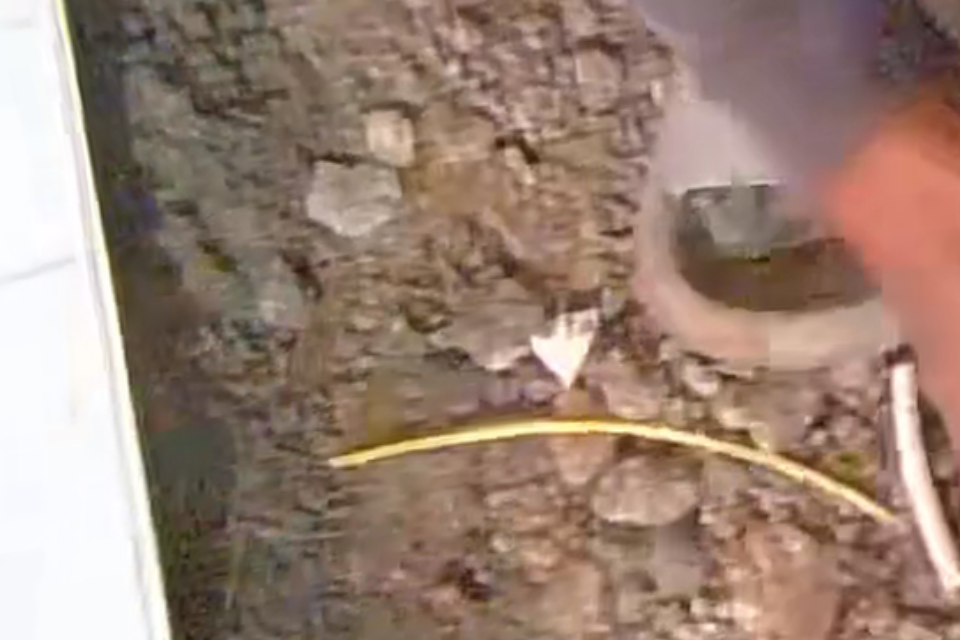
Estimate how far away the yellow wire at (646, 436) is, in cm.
45.8
